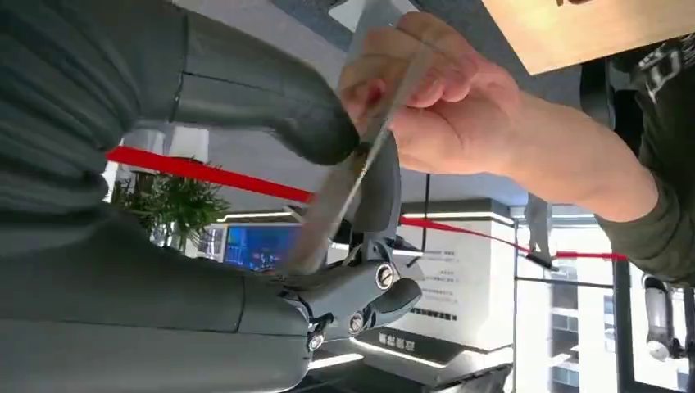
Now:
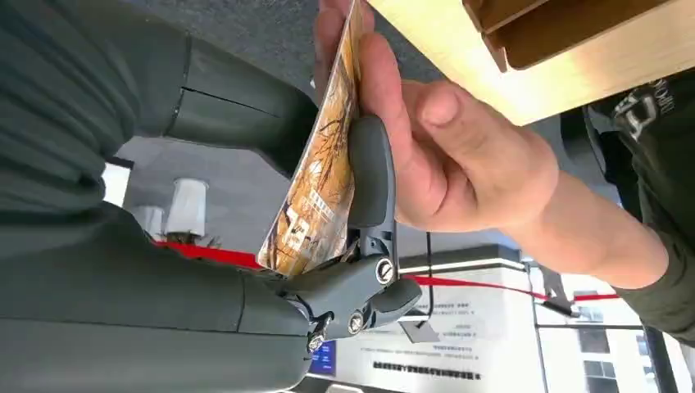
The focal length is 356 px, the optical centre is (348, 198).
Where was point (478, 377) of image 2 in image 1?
[454, 318]
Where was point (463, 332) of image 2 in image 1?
[447, 278]
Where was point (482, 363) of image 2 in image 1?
[460, 306]
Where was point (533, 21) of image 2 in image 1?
out of view
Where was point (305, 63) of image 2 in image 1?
out of view
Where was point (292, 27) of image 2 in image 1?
out of view
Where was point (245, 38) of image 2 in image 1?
out of view
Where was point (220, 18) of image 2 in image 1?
out of view
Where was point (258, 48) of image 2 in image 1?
out of view
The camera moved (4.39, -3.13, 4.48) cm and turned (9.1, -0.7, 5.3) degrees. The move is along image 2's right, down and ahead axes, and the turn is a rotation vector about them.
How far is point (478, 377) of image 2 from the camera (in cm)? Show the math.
Same point in image 1: (454, 318)
Lens distortion: small
Without the rotation = (454, 318) rotated by (-9.1, 0.7, -5.3) degrees = (480, 374)
Shift in y = 374 - 377 = -3 px, too small to triangulate
Depth ≈ 445.0 cm
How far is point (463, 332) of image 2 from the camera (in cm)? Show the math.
Same point in image 1: (447, 278)
Lens distortion: small
Without the rotation = (447, 278) rotated by (-9.1, 0.7, -5.3) degrees = (467, 330)
Shift in x = 467 - 463 = 4 px, too small to triangulate
Depth ≈ 471.9 cm
